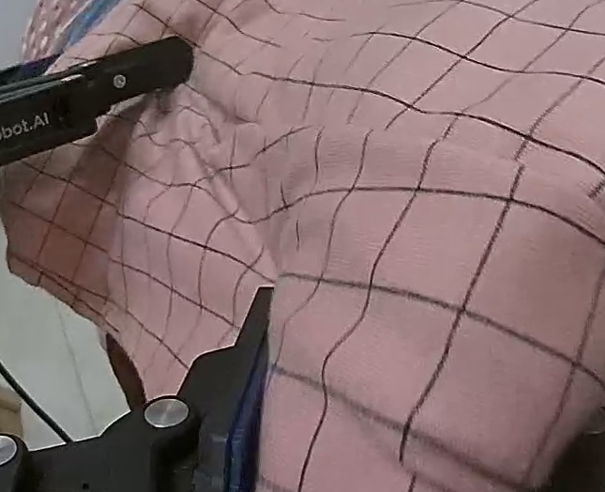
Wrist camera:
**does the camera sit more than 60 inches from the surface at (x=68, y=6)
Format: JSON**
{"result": false}

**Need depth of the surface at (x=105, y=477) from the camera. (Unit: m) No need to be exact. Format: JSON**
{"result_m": 0.07}

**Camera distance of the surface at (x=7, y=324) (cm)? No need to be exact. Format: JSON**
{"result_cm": 153}

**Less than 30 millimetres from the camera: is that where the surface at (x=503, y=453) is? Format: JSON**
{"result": false}

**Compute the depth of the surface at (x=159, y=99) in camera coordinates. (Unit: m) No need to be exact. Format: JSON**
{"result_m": 0.21}

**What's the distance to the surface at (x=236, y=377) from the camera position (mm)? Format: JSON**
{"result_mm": 91}

